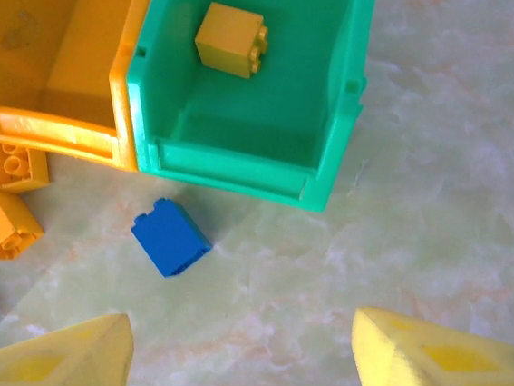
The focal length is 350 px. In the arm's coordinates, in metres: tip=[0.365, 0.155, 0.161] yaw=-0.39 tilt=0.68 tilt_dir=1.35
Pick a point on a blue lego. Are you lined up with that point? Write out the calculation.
Blue lego: at (170, 238)
Where the gripper would land if it went straight down: (270, 294)
Gap right in the image: about -0.058 m
Gap up in the image: about 0.037 m
Image right, in the arm's axes = (cos(yaw), sin(yaw)) = (cos(-0.39), sin(-0.39)) = (0.925, -0.380)
Image up, in the arm's axes = (-sin(yaw), cos(yaw)) = (0.380, 0.925)
Move = gap right * image right + gap up * image up = -0.058 * (0.925, -0.380) + 0.037 * (0.380, 0.925) = (-0.040, 0.056) m
Goal = tip + move = (0.365, 0.155) + (-0.040, 0.056) = (0.325, 0.211) m
Distance to move = sqrt((-0.040)^2 + 0.056^2) = 0.069 m
Lined up (within 0.02 m)? 0.069 >= 0.02, so no
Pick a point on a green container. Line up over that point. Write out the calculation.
Green container: at (241, 165)
Where the gripper would land if it went straight down: (270, 294)
Gap right in the image: about -0.011 m
Gap up in the image: about 0.077 m
Image right, in the arm's axes = (cos(yaw), sin(yaw)) = (cos(-0.39), sin(-0.39)) = (0.925, -0.380)
Image up, in the arm's axes = (-sin(yaw), cos(yaw)) = (0.380, 0.925)
Move = gap right * image right + gap up * image up = -0.011 * (0.925, -0.380) + 0.077 * (0.380, 0.925) = (0.019, 0.075) m
Goal = tip + move = (0.365, 0.155) + (0.019, 0.075) = (0.384, 0.230) m
Distance to move = sqrt(0.019^2 + 0.075^2) = 0.077 m
Lined up to begin with (within 0.02 m)? 0.077 >= 0.02, so no
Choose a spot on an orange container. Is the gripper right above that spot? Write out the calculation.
Orange container: at (60, 124)
Where the gripper would land if it went straight down: (270, 294)
Gap right in the image: about -0.129 m
Gap up in the image: about 0.110 m
Image right, in the arm's axes = (cos(yaw), sin(yaw)) = (cos(-0.39), sin(-0.39)) = (0.925, -0.380)
Image up, in the arm's axes = (-sin(yaw), cos(yaw)) = (0.380, 0.925)
Move = gap right * image right + gap up * image up = -0.129 * (0.925, -0.380) + 0.110 * (0.380, 0.925) = (-0.078, 0.151) m
Goal = tip + move = (0.365, 0.155) + (-0.078, 0.151) = (0.287, 0.306) m
Distance to move = sqrt((-0.078)^2 + 0.151^2) = 0.170 m
Lined up (within 0.02 m)? 0.170 >= 0.02, so no
